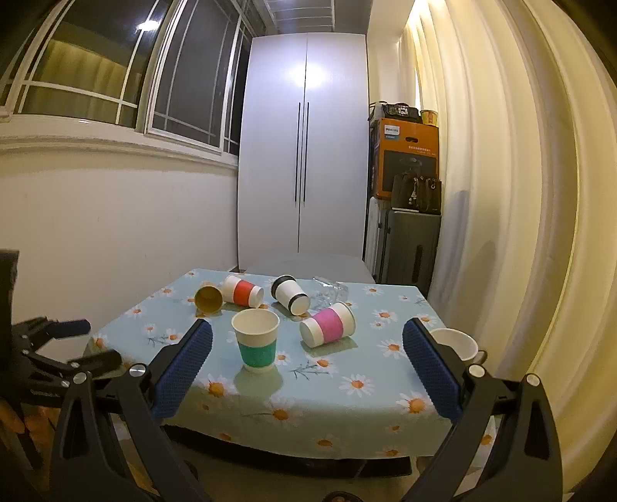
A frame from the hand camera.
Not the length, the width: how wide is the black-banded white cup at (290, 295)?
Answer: 6.2 centimeters.
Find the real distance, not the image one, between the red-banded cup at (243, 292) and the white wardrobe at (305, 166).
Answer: 136.9 centimeters.
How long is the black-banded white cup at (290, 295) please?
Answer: 11.0 centimeters.
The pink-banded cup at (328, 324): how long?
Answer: 10.8 centimeters.
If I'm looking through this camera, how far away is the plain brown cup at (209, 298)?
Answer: 53.8 centimeters.
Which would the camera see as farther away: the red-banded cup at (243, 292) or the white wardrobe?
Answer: The white wardrobe.
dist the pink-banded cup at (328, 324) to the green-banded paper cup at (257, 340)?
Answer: 15.0 centimeters.
